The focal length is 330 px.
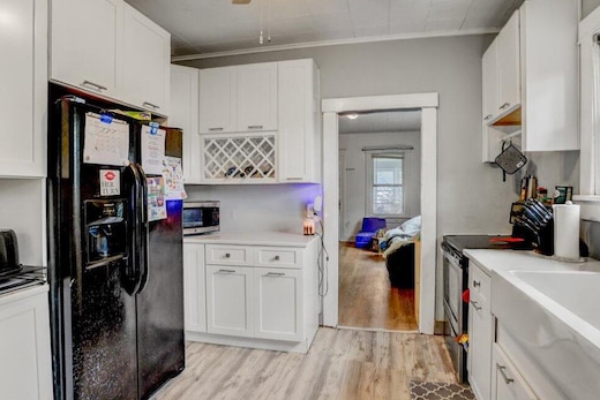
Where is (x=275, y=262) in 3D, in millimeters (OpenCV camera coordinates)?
(-185, 469, 2550)

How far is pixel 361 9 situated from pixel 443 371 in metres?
2.63

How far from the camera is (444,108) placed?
2.73 meters

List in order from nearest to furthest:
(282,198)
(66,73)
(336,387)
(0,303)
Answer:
1. (0,303)
2. (66,73)
3. (336,387)
4. (282,198)

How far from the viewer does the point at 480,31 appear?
2.60 metres

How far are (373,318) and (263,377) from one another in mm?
1297

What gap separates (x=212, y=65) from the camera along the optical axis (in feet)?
10.6

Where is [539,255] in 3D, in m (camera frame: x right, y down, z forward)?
(1.32, 0.30, 1.79)

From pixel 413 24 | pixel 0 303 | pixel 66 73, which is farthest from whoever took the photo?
pixel 413 24

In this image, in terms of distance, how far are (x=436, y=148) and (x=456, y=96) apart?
18.4 inches

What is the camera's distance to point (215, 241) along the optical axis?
266 centimetres

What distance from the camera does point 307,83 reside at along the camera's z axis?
2697 mm

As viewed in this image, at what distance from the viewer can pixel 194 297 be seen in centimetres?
275

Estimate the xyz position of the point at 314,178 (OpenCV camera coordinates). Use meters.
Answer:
(0.13, -0.19, 2.79)

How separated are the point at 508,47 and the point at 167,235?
8.16 ft

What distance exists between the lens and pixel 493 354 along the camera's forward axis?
152 centimetres

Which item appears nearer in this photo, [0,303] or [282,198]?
[0,303]

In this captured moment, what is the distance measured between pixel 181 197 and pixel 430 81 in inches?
87.2

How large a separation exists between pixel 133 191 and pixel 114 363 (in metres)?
0.88

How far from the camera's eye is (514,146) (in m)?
2.40

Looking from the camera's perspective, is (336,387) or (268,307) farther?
(268,307)

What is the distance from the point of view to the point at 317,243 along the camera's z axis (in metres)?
2.92

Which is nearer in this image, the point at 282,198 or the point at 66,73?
the point at 66,73
